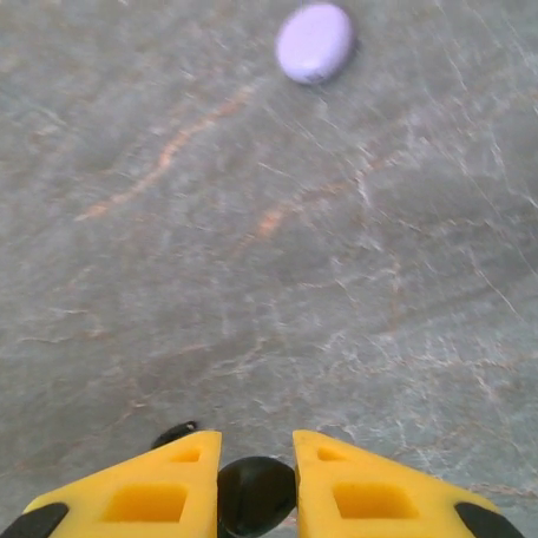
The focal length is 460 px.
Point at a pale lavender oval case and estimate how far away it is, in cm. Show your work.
Position in the image: (316, 38)
Edges: (276, 43), (354, 43)
Apparent size = 354 − 276 = 78 px
Real size ≈ 5.0 cm
Distance = focal length × real size / apparent size = 460 × 5.0 / 78 = 29.5 cm
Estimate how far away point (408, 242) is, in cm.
24.3
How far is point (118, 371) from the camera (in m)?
0.325
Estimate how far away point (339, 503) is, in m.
0.066
